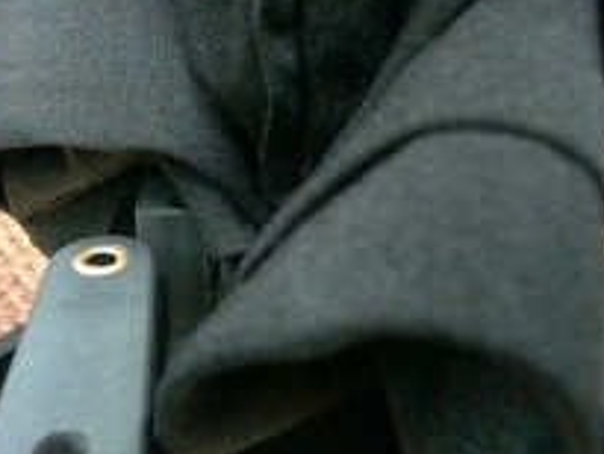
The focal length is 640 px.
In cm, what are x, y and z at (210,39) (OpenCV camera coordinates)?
(-1.3, -2.7, 8.9)

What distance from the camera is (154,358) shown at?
67 mm

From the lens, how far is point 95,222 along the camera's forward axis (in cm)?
10.3

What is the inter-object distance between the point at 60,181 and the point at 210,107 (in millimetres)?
27

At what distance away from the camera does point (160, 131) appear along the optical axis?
0.089 meters

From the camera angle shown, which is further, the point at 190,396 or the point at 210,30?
the point at 210,30

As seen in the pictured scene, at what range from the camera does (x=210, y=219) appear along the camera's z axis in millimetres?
93

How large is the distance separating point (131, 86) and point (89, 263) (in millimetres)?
26

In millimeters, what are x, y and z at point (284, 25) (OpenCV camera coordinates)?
(-2, -26, 80)

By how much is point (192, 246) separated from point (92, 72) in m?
0.029

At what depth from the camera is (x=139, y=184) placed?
0.329 ft

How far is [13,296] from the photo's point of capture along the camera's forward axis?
0.350 m

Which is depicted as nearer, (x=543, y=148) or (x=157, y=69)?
(x=543, y=148)

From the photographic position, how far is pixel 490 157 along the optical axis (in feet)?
0.188

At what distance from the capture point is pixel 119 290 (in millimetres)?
75

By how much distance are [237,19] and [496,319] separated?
0.178 ft

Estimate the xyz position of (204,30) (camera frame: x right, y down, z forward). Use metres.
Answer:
(-0.014, -0.028, 0.089)

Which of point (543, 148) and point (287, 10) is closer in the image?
point (543, 148)

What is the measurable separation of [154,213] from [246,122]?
19mm

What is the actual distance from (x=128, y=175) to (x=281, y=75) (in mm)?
32

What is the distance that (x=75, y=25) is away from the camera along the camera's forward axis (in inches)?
3.52
